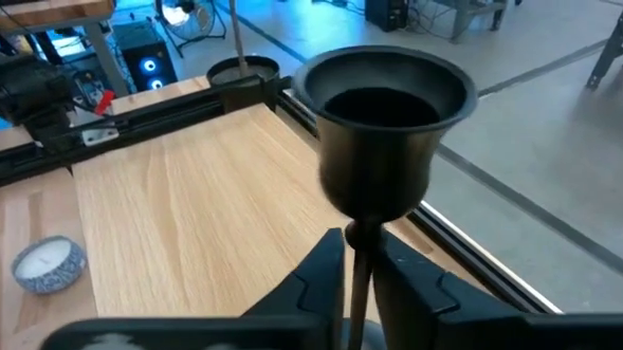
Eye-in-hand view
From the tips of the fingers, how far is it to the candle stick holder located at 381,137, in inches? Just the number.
2.0

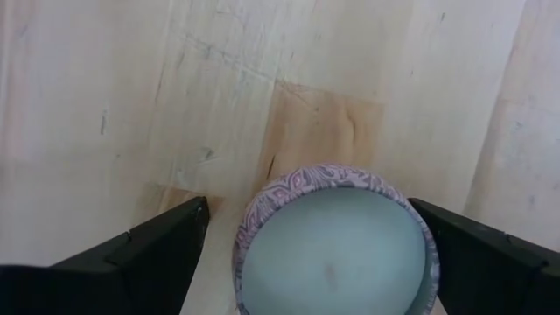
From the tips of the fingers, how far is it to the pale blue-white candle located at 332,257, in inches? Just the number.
1.1

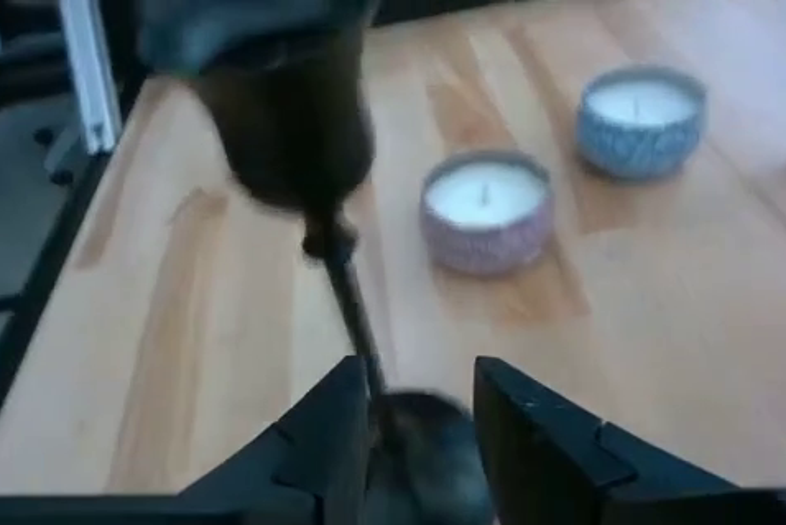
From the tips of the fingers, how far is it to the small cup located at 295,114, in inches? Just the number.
2.4

